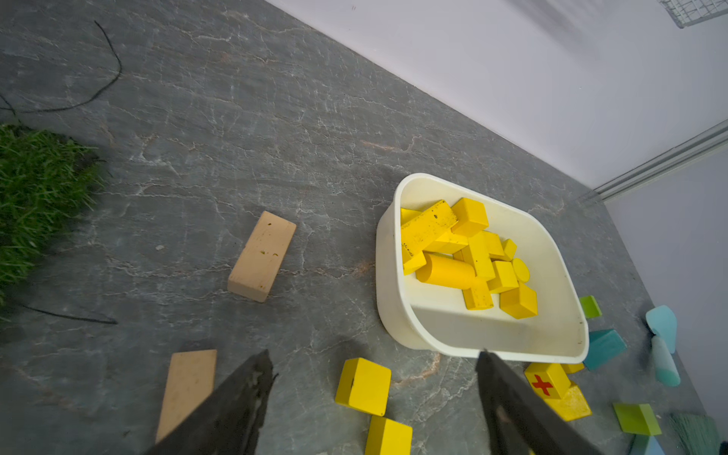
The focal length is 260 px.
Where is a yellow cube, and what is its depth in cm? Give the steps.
Position in the image: (519, 302)
Edges: (517, 286), (519, 318)
Size in the image = √((519 - 517)² + (318 - 286)²) = 32 px
Physical size ≈ 4.0 cm
Distance = focal length × physical size / size in the image = 260 × 4.0 / 32 = 32.5 cm
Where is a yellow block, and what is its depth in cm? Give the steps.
Position in the image: (390, 435)
Edges: (368, 435), (411, 439)
Size in the image = √((411 - 368)² + (439 - 435)²) = 43 px
Physical size ≈ 3.3 cm
Distance = focal length × physical size / size in the image = 260 × 3.3 / 43 = 20.0 cm
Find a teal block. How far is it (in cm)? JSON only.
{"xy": [607, 345], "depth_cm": 35.1}
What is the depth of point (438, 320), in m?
0.275
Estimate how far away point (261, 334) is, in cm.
19.8
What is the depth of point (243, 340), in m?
0.192
